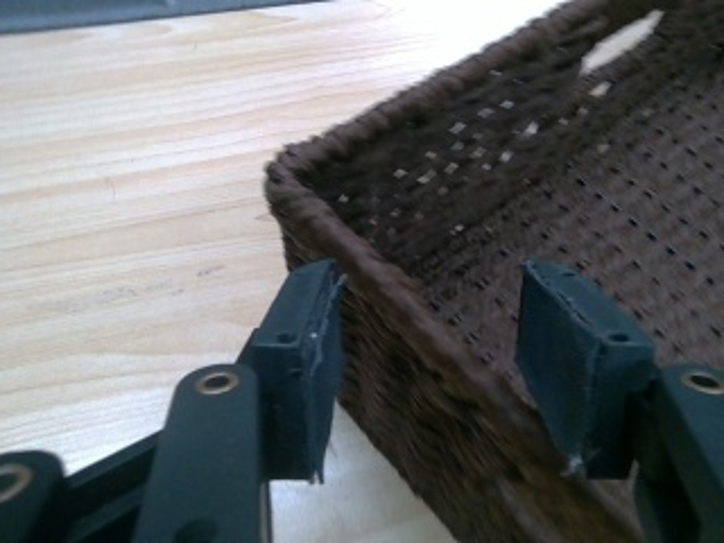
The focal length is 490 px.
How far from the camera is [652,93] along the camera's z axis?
0.299m

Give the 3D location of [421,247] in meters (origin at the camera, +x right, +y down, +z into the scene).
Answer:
(0.029, -0.011, 0.234)

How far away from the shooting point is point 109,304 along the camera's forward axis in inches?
9.28

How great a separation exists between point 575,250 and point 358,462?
5.86 inches

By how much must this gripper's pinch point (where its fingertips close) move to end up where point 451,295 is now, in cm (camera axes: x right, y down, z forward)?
(2.9, 0.4, 12.2)

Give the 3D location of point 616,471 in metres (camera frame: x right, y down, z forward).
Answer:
(0.040, 0.031, 0.074)

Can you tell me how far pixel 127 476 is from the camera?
0.217ft

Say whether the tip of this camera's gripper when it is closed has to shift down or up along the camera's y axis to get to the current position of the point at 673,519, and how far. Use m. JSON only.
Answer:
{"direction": "down", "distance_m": 0.025}

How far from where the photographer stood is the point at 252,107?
0.303 m

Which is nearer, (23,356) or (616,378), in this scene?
(616,378)

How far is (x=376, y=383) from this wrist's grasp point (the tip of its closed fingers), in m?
0.063

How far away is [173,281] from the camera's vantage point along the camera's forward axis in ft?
0.797

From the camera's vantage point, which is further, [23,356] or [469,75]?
[23,356]

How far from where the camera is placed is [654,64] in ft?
0.912

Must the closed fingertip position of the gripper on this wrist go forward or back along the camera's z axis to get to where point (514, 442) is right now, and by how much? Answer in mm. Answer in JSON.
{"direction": "back", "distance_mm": 23}

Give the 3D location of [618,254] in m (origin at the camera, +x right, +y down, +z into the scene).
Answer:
(0.132, -0.009, 0.246)

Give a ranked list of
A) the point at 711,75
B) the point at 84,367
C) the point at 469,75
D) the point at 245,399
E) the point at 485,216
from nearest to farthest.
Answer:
the point at 245,399 < the point at 469,75 < the point at 84,367 < the point at 485,216 < the point at 711,75

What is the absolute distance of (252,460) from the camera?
5.6cm

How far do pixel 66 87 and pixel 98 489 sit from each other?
1.034ft

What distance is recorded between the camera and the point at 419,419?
0.148 m

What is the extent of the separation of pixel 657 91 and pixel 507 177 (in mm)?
142

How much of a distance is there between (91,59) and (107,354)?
0.672ft

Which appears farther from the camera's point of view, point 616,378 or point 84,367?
point 84,367

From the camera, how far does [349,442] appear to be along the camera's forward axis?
20.9 centimetres

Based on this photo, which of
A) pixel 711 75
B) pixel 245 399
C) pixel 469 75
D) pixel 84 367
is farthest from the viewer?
pixel 711 75

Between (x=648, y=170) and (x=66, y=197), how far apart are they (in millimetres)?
321
